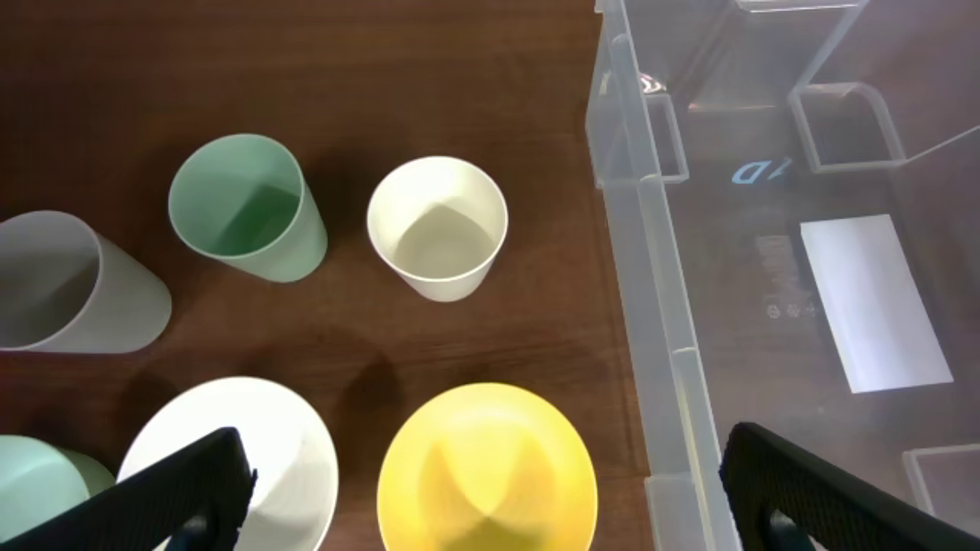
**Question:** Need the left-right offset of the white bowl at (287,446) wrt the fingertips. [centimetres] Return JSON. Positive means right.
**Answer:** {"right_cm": -13}

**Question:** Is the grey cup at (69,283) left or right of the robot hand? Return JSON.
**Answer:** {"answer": "left"}

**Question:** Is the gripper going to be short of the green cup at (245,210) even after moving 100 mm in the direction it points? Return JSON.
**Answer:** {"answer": true}

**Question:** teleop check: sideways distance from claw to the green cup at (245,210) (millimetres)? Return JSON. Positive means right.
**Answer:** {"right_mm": -168}

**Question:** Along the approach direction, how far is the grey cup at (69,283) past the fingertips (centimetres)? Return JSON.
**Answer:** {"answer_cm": 21}

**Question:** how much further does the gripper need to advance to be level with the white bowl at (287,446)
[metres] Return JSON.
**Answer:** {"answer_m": 0.16}

